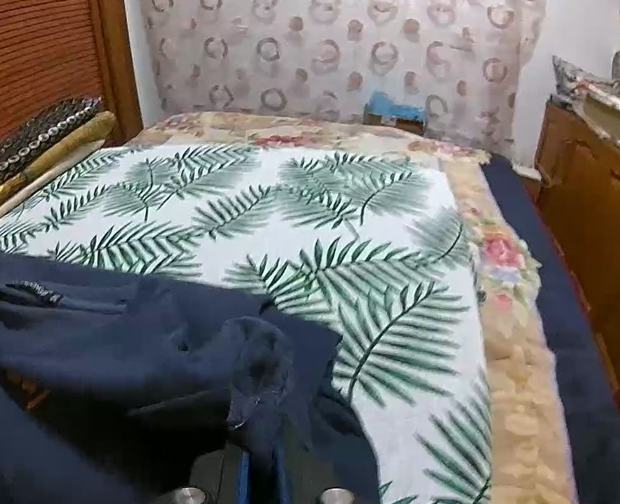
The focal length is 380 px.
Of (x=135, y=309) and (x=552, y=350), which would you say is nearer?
(x=135, y=309)

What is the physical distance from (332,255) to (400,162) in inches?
7.81

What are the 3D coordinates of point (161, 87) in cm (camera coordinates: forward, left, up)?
(213.6, 86.4, 105.6)

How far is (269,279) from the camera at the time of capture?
0.237 metres

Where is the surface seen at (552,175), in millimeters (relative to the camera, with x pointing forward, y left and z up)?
(1701, -1246, 455)

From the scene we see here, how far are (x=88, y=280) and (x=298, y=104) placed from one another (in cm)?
209.7

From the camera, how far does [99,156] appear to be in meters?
0.450

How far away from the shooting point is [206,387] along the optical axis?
0.372 feet

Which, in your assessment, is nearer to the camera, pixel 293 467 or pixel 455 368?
pixel 293 467

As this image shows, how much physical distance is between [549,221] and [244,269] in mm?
1946

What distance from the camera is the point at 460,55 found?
174.2 cm

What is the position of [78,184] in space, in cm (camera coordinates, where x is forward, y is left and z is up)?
(37.5, 25.0, 8.6)

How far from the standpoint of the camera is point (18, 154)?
1.222 feet

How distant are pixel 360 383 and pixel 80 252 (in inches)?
8.96

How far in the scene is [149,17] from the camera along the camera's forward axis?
1.882m

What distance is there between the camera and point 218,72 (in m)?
2.042

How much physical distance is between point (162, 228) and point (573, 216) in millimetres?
1776

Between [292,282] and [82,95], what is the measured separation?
1298 mm

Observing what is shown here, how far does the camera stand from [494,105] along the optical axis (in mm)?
1820

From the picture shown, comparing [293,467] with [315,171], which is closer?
[293,467]

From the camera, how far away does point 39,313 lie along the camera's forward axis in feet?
0.448

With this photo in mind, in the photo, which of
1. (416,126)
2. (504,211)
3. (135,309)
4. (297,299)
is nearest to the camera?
(135,309)

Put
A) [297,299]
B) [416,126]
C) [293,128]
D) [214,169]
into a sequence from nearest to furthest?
[297,299] → [214,169] → [293,128] → [416,126]
